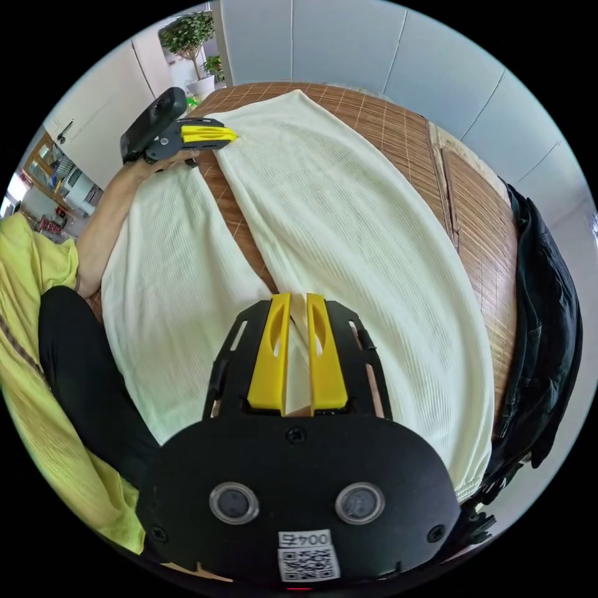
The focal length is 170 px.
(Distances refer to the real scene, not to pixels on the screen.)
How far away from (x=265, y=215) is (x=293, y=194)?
0.143 feet

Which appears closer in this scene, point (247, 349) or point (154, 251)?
point (247, 349)

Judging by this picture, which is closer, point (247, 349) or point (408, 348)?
point (247, 349)

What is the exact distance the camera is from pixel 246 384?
0.065m

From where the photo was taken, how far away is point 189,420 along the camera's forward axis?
5.82 inches

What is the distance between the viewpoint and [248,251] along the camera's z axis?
16.7 cm

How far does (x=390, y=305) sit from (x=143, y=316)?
0.287 metres

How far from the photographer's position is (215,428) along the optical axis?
0.045 m

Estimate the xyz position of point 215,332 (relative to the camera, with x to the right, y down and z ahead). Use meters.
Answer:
(-0.086, 0.029, 0.161)

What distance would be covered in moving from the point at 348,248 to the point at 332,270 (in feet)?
0.101

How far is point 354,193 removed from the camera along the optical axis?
177 mm

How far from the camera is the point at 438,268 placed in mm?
166

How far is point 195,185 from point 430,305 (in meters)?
0.333

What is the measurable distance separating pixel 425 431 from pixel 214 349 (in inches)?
10.38

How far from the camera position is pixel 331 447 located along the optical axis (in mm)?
42

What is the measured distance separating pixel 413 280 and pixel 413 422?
160 millimetres

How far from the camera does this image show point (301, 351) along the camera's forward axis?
0.154m

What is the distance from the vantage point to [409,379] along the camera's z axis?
150mm

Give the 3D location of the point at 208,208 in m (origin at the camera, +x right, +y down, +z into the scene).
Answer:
(-0.110, -0.112, 0.173)

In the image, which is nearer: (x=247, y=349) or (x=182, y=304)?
(x=247, y=349)

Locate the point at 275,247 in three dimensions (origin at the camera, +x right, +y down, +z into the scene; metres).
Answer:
(-0.024, -0.055, 0.165)
